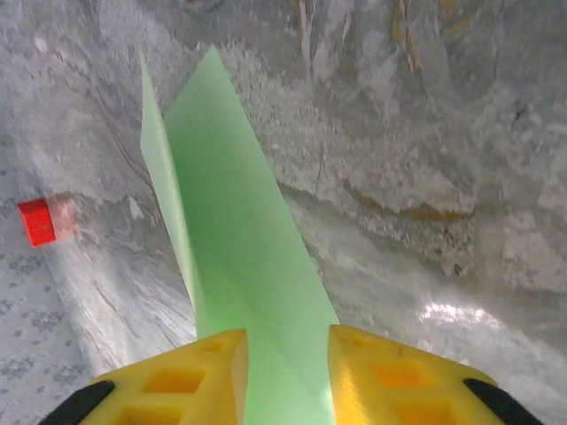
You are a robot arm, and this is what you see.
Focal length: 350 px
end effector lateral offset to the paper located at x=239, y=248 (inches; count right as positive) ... -0.9
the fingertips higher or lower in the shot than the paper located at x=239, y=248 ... lower
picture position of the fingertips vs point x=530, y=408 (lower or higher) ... higher
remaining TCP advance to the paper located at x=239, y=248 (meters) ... 0.074
